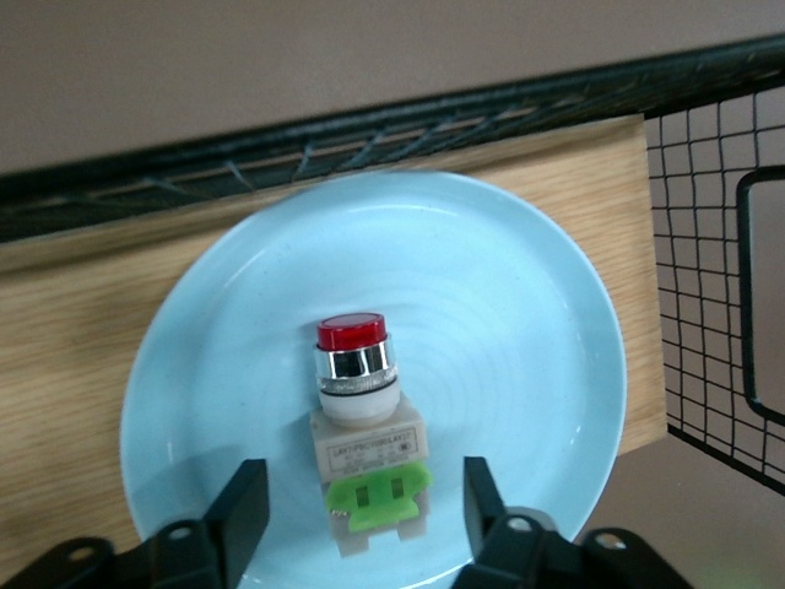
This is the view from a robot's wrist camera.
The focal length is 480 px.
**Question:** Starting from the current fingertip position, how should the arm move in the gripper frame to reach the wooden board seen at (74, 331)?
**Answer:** Left 11.9 cm, then up 4.7 cm, then forward 3.0 cm.

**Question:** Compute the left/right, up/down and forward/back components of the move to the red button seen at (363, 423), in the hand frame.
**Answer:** Left 0.2 cm, then up 1.5 cm, then forward 1.2 cm.

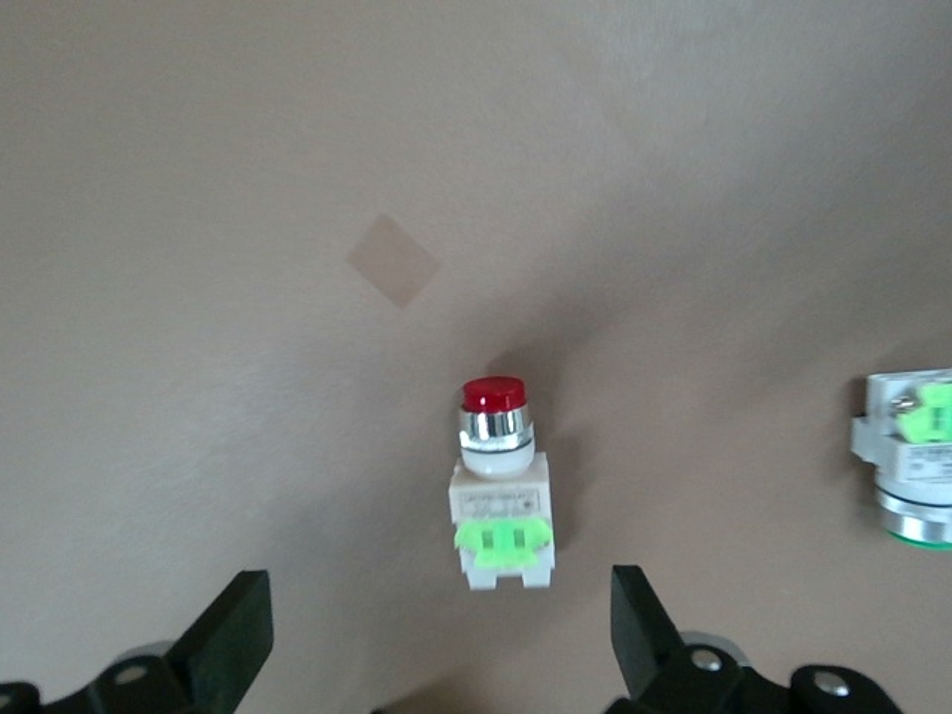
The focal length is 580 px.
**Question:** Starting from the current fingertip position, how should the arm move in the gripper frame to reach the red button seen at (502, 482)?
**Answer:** Right 1.8 cm, then up 1.4 cm, then forward 4.9 cm.

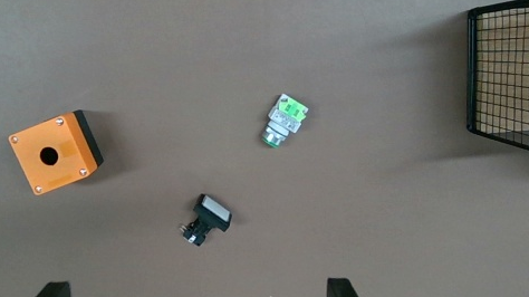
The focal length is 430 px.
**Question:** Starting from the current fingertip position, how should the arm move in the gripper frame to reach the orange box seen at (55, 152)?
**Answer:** Left 18.9 cm, then up 0.4 cm, then forward 33.1 cm.

